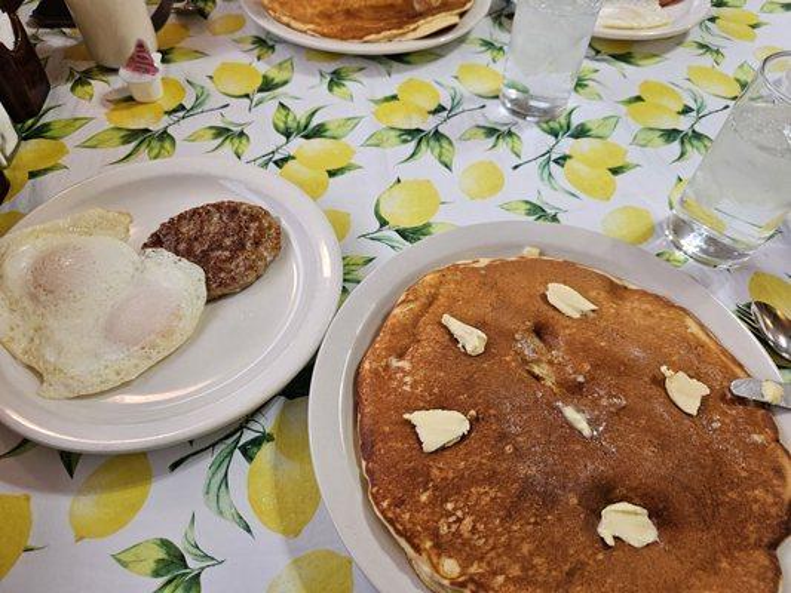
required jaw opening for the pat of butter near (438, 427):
26 mm.
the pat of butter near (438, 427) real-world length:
42 mm.
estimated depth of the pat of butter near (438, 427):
525 mm.
